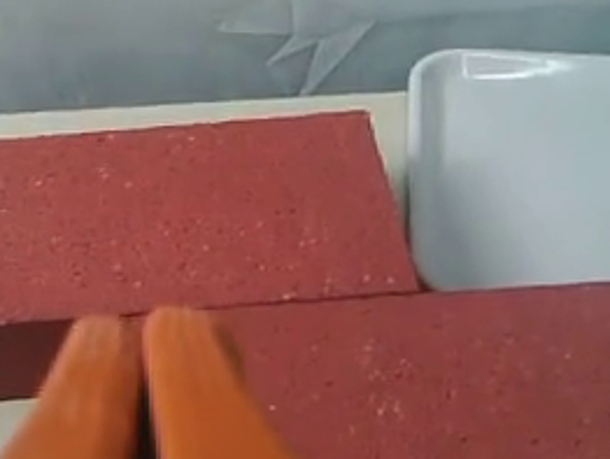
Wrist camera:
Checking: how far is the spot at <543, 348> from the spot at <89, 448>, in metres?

about 0.393 metres

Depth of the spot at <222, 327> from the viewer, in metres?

about 0.470 metres

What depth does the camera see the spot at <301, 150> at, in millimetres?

about 548 millimetres

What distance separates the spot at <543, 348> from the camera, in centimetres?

about 46.6 centimetres

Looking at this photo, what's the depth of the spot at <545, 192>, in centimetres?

about 59.9 centimetres

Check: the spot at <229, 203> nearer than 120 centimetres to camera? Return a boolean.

true

